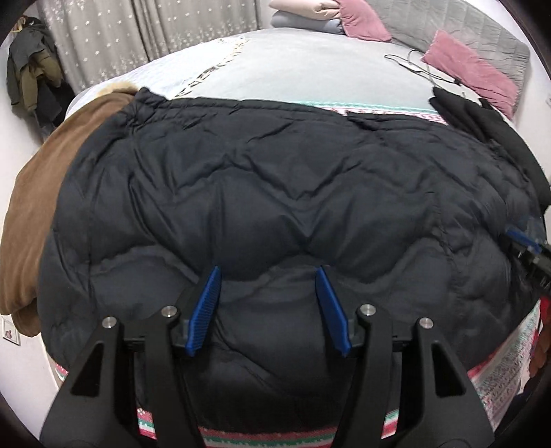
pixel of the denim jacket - Not in this picture.
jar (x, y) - Not found.
